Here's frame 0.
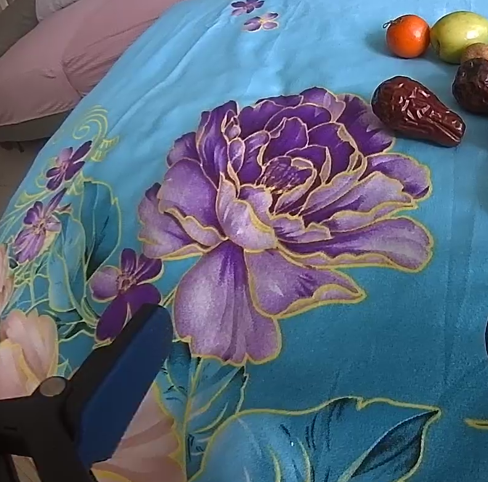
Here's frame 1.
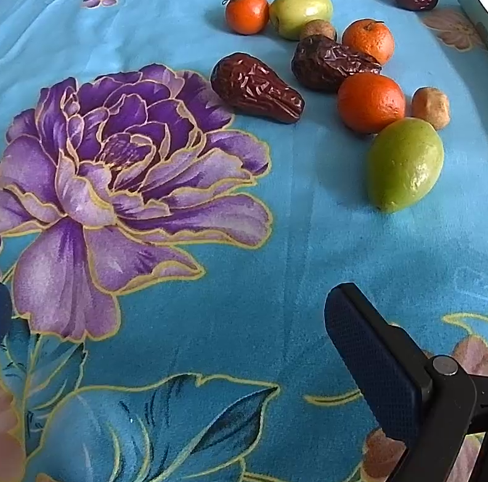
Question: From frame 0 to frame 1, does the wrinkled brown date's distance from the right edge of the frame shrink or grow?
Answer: grow

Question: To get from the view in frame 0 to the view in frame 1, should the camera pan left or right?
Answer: right

